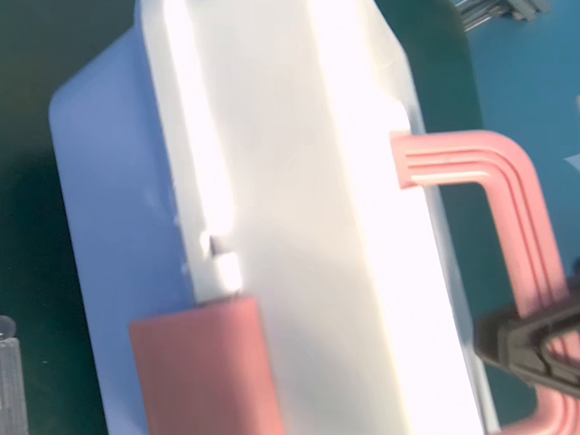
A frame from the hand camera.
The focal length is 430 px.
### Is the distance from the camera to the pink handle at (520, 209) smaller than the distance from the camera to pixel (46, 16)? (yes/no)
Yes.

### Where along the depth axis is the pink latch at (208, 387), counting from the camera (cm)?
11.9 centimetres.

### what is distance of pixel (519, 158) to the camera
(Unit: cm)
17.1 centimetres.

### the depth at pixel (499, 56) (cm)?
72.2 centimetres.

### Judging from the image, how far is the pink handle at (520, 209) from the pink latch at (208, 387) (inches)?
4.9 inches.

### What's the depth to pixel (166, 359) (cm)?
12.4 centimetres.

